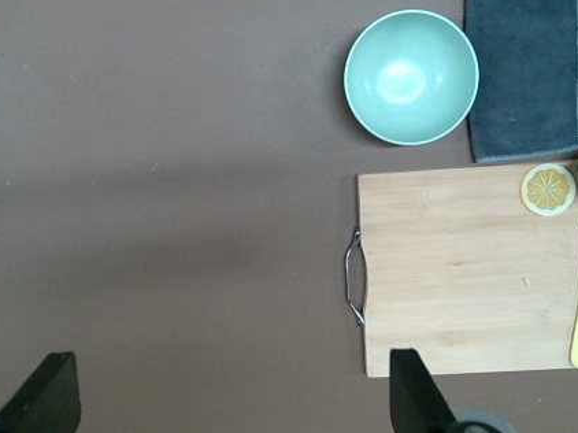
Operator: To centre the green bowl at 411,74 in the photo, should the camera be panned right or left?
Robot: right
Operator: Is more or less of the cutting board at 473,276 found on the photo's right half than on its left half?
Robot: more
